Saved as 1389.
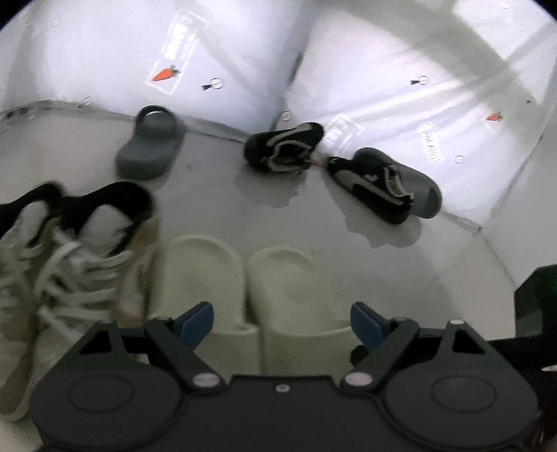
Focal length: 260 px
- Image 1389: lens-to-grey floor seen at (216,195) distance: 0.403m
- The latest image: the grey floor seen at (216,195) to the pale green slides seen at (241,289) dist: 0.208m
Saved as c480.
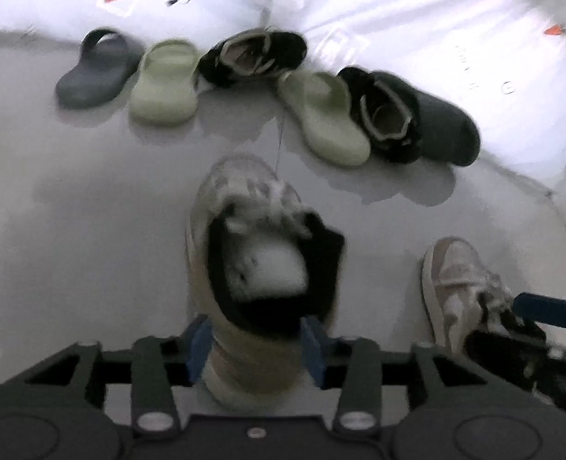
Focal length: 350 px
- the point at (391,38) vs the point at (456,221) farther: The point at (391,38)
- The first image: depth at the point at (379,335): 0.095m
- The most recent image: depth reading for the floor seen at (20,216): 0.272m
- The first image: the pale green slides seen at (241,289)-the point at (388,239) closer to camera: The pale green slides seen at (241,289)
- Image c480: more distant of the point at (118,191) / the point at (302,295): The point at (118,191)
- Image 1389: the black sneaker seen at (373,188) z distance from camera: 0.531m
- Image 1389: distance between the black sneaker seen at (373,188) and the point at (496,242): 0.664m
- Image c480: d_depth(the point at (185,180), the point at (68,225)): 0.088m
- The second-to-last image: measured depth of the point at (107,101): 0.493m
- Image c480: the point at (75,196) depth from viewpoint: 0.313m
